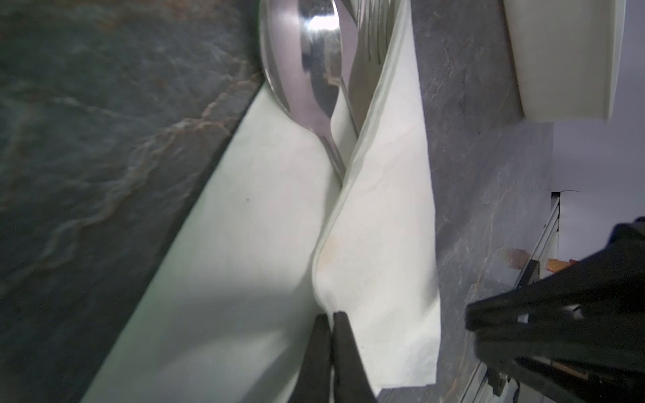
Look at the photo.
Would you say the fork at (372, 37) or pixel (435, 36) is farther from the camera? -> pixel (435, 36)
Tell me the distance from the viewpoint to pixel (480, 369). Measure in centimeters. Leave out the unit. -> 24.2
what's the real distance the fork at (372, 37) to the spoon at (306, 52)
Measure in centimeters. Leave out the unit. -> 3.8
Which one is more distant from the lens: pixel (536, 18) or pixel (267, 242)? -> pixel (536, 18)
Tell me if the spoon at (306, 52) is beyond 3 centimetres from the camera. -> yes
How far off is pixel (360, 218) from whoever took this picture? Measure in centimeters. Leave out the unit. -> 10.1
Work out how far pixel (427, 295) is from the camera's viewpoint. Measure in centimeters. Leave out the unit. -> 13.5
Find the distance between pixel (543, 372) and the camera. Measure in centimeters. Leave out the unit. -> 9.9
